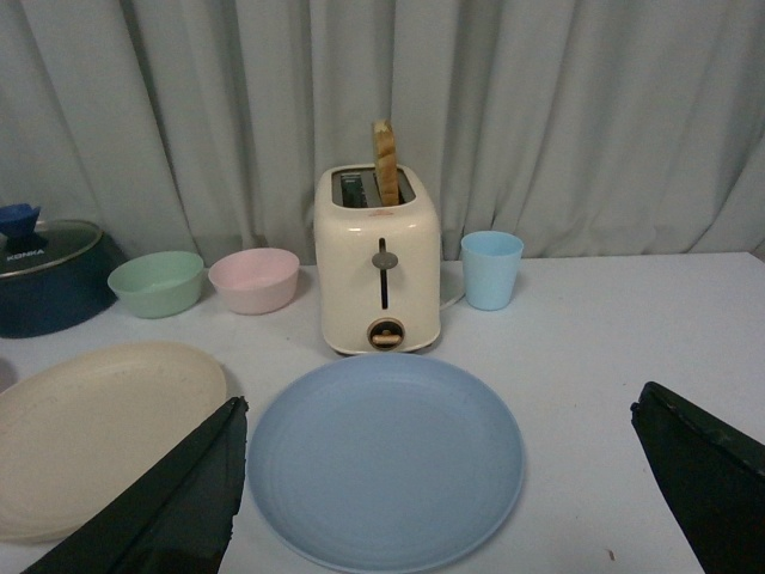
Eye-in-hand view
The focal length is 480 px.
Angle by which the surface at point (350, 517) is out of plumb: 89 degrees
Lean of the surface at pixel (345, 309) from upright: 1 degree
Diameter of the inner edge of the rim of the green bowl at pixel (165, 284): 11 centimeters
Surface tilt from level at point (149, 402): 1 degree
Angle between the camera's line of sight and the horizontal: 29 degrees
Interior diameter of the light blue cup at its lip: 8 centimeters
